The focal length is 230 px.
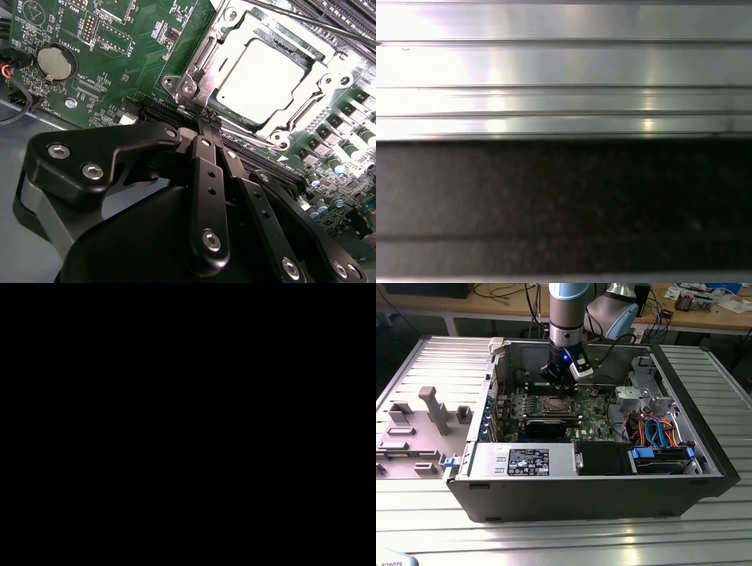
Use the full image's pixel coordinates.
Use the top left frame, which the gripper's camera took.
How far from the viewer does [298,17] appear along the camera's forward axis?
0.405 ft

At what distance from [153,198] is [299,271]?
4.9 cm

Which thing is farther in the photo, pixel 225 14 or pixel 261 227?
pixel 225 14

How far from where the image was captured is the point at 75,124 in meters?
0.170

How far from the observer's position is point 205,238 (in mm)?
63

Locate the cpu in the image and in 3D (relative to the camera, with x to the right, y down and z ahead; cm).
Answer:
[261,79], at (4.4, -3.6, 13.8)

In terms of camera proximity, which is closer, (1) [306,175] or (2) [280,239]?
(2) [280,239]

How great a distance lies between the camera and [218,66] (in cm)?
13.5

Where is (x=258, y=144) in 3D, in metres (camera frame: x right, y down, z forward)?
(0.052, 0.003, 0.170)

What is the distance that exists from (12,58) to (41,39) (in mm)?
19

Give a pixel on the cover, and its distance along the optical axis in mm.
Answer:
(205, 56), 133 mm

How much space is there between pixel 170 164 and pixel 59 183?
0.174ft

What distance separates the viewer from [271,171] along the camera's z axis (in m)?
0.181

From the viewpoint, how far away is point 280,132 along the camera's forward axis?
15.7 centimetres

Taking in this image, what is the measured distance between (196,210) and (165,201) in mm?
14

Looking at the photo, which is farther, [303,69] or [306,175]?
[306,175]

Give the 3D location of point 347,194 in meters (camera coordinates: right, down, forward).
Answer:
(0.135, 0.045, 0.194)

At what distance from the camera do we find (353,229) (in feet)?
0.646

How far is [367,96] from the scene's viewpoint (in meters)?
0.143
